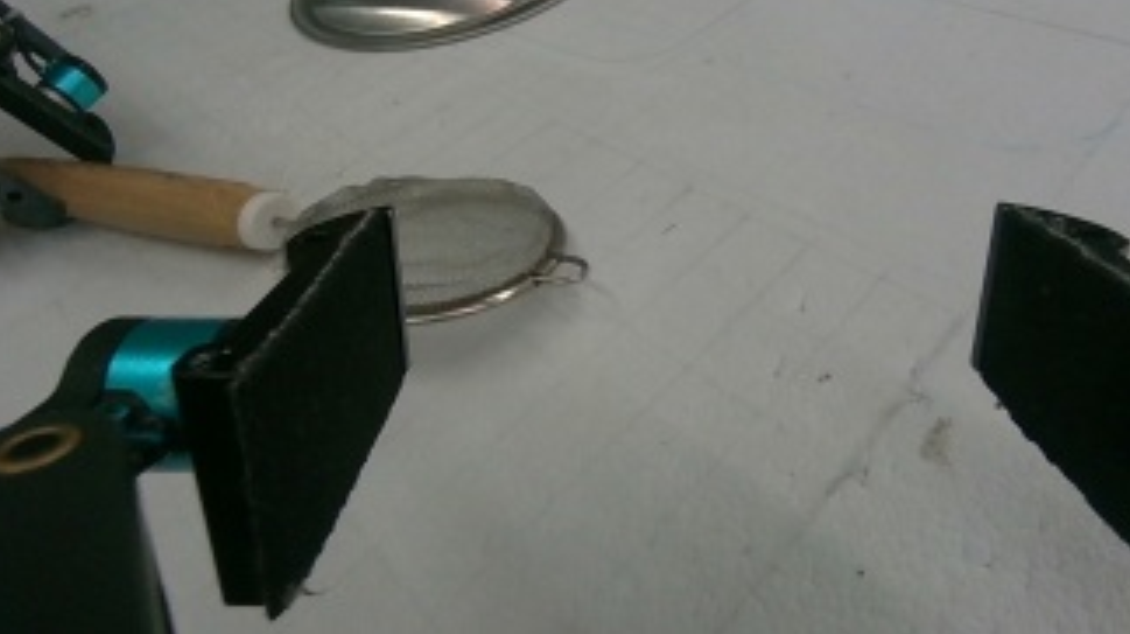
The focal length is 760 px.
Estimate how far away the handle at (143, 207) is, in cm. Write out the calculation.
Actual span ≈ 2.0 cm
Edges: (140, 234), (149, 168)
Apparent span = sqrt((149 - 140)^2 + (234 - 168)^2) = 67 px
Distance from the camera = focal length * actual span / apparent span = 760 * 2.0 / 67 = 22.7 cm
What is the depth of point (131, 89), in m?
0.313
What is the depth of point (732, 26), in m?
0.280
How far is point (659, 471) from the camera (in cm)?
15.3
